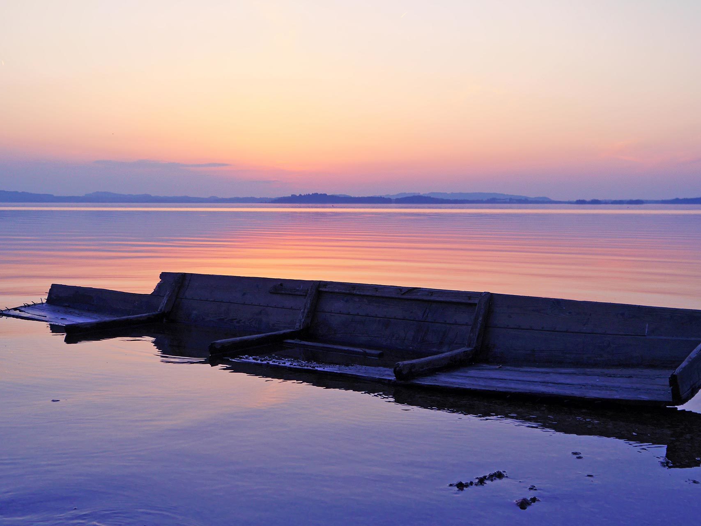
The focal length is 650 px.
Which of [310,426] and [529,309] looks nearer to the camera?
[310,426]

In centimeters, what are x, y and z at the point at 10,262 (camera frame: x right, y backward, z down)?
(-1233, -2387, -2)

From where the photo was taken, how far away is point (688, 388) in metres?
6.50

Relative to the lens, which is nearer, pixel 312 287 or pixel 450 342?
pixel 450 342

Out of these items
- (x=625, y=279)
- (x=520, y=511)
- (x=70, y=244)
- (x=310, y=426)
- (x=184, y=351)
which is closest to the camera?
(x=520, y=511)

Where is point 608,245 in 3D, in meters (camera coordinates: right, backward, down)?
(13.13, -32.97, -0.86)

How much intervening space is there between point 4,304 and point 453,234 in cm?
3274

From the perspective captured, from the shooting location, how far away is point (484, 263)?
78.8 ft

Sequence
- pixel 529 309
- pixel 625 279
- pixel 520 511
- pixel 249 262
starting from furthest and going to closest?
pixel 249 262, pixel 625 279, pixel 529 309, pixel 520 511

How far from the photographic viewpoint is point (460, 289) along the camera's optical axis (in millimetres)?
17842

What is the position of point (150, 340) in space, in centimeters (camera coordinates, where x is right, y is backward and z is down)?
(-341, -1121, 132)

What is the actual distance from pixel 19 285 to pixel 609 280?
16742 millimetres

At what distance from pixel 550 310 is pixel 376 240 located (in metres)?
29.1

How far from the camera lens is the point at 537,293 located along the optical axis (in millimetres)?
16610

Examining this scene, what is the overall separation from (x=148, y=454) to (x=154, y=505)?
1.02 meters

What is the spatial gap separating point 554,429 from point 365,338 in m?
4.16

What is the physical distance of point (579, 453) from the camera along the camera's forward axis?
232 inches

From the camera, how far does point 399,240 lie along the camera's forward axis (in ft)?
125

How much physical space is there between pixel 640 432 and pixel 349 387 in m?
3.39

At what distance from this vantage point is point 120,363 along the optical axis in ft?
30.7

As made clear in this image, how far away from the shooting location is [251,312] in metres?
11.7

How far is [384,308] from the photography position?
10.2 metres

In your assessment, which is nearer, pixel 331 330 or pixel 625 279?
pixel 331 330
